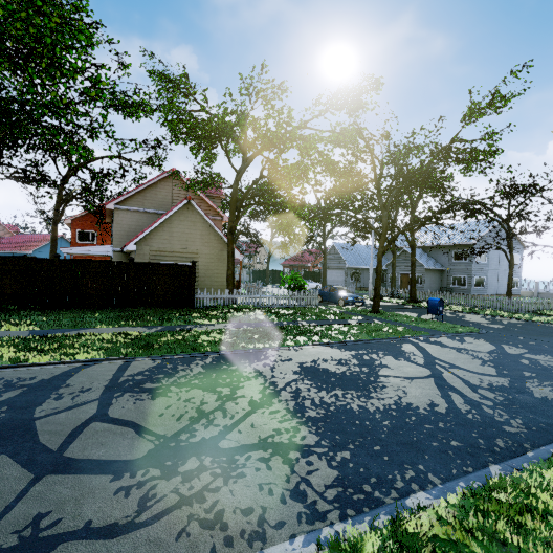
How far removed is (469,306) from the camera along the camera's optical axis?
28482 mm

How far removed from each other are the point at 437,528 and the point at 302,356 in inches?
255

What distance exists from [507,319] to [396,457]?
2057 centimetres

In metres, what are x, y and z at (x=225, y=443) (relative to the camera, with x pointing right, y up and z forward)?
(-0.70, -2.30, 4.57)

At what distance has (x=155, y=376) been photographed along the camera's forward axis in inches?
285

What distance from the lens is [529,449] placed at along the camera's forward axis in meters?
4.88

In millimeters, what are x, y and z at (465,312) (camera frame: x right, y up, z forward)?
(13599, -2626, 24397)

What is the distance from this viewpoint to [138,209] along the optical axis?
79.7ft

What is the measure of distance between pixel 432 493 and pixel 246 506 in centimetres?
209

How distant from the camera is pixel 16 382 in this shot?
6478mm

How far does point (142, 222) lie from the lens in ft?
80.5

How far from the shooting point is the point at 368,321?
17066 millimetres

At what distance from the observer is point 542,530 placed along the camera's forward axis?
3.16m

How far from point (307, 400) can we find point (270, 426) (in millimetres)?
1302

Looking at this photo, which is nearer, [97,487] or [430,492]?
[97,487]

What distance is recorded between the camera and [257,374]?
7709 mm

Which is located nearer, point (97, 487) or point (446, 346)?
point (97, 487)

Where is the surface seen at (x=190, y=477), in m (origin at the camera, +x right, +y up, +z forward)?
(-0.99, -2.30, 3.80)

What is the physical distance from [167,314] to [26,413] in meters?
10.1

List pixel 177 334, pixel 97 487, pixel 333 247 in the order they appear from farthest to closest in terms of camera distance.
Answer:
pixel 333 247 → pixel 177 334 → pixel 97 487

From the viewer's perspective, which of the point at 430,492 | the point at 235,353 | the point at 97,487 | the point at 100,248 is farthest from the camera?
the point at 100,248

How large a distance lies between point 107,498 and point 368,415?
406 centimetres

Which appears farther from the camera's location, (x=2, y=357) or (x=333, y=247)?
(x=333, y=247)
